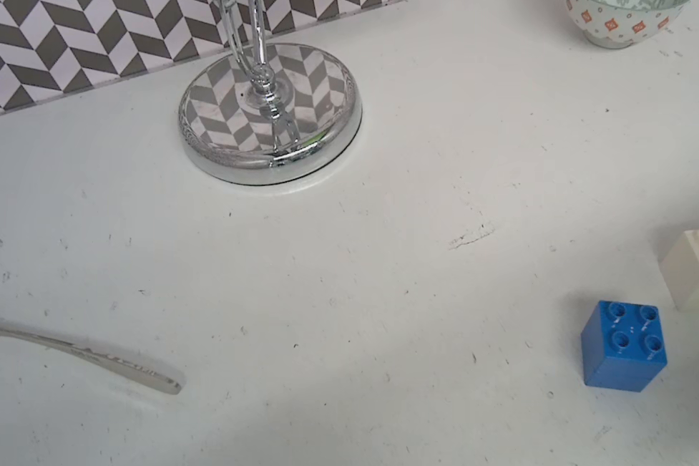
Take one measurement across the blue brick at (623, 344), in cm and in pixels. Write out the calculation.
True span ≈ 4.4 cm
Endpoints: (620, 388), (627, 303)
Span in pixels = √((627 − 620)² + (388 − 303)²) = 85 px
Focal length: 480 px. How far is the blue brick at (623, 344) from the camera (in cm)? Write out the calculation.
Distance = focal length × true span ÷ span in pixels = 480 × 4.4 ÷ 85 = 24.8 cm
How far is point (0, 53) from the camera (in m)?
0.388
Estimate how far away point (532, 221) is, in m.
0.333
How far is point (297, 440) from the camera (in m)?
0.252
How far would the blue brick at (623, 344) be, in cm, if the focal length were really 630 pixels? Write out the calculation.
Distance = focal length × true span ÷ span in pixels = 630 × 4.4 ÷ 85 = 32.6 cm
